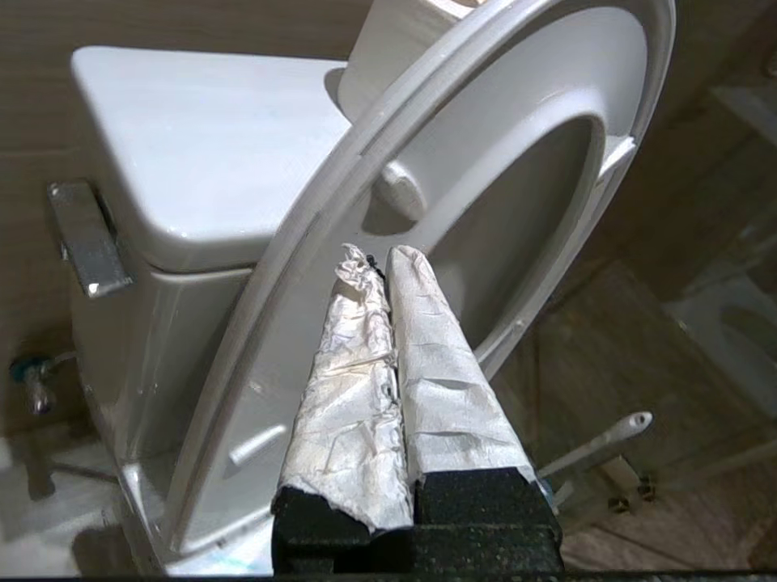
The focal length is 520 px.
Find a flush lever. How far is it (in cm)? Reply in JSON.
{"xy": [86, 238], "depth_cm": 29.4}
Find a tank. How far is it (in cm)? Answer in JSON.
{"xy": [202, 153], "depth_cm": 29.9}
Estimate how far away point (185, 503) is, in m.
0.380
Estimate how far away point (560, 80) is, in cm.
27.3
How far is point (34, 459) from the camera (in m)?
0.868
